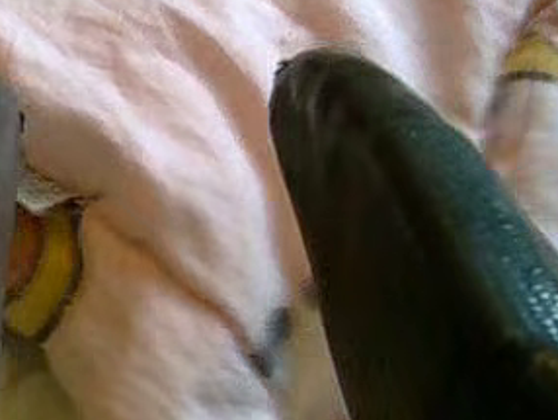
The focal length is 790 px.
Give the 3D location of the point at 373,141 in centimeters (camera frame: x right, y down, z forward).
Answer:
(0.9, -0.7, 7.7)

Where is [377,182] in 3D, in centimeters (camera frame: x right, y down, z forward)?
(0.9, -0.3, 7.4)

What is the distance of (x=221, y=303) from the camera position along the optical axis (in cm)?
21.2

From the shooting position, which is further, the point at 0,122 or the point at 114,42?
the point at 114,42

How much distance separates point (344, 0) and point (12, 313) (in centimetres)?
16.0

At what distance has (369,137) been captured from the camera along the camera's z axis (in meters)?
0.08

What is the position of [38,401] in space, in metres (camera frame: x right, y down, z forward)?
(-0.075, 0.060, 0.240)

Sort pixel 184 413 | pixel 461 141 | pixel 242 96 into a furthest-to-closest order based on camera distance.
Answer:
1. pixel 242 96
2. pixel 184 413
3. pixel 461 141

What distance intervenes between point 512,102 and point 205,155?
10.6cm

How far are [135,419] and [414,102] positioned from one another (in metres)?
0.14

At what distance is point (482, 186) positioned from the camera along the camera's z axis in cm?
7.0

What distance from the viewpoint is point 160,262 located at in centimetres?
21.5

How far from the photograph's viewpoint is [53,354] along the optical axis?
0.722 feet

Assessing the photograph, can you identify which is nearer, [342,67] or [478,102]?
[342,67]

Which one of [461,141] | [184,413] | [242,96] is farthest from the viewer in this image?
[242,96]

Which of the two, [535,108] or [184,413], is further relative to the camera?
[535,108]

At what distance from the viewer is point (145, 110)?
0.750 feet

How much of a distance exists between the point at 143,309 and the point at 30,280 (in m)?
0.04

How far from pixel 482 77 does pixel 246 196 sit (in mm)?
98

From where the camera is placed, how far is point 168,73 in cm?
24.3

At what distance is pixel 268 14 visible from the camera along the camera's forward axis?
0.904ft

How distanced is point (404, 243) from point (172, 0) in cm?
21.5

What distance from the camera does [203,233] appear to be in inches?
8.47
